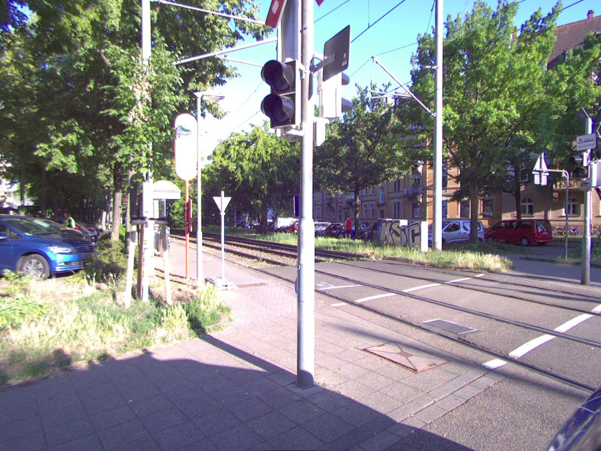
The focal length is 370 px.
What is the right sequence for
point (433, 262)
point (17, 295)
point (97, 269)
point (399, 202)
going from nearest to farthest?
1. point (17, 295)
2. point (97, 269)
3. point (433, 262)
4. point (399, 202)

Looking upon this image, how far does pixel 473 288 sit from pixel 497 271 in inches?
107

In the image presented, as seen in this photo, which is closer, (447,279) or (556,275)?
(447,279)

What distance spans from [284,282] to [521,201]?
40.9 metres

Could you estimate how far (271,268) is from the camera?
37.9 feet

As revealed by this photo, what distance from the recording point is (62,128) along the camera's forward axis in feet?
45.7

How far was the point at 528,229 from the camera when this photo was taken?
27.4 meters

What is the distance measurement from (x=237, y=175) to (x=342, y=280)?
22.7m

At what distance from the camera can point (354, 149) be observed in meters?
28.4

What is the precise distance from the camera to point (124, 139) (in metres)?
5.97

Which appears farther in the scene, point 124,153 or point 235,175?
point 235,175

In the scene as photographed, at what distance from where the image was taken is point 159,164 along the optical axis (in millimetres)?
5834

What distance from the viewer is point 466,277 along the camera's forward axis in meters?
9.52

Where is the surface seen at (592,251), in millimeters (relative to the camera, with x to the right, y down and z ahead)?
(11848, 1031, 15453)

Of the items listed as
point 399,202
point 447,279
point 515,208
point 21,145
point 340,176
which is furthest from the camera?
point 399,202

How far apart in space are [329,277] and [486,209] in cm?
4048

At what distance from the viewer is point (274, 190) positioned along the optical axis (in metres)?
30.9

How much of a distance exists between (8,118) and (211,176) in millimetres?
41371

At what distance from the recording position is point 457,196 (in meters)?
38.7

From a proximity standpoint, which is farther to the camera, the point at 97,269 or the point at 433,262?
the point at 433,262

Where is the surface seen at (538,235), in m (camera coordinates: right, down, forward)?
(16.78, 0.64, 26.75)

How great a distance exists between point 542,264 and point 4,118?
22412 mm

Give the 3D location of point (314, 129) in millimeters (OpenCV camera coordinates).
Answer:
(130, -852, 3426)
